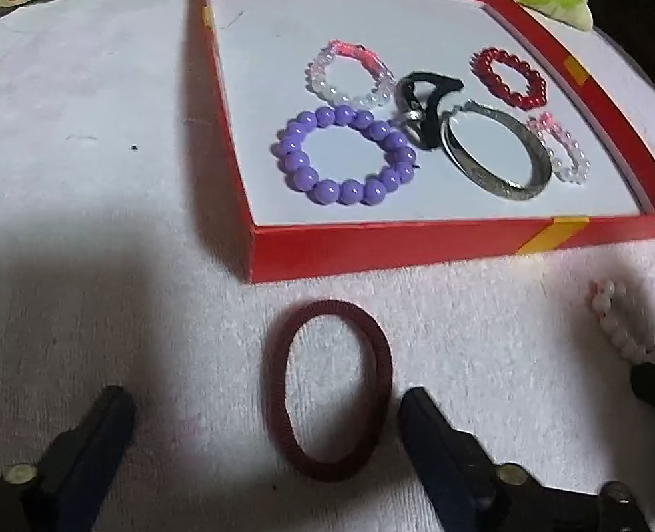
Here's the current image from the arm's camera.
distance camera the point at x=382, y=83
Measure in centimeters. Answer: 19.7
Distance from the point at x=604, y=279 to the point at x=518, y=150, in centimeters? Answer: 8.1
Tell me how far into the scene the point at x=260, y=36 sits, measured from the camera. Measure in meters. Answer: 0.214
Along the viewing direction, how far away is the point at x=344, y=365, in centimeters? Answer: 13.1
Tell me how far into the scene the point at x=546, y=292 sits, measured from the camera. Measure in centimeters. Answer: 16.1
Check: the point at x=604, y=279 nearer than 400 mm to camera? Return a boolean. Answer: true
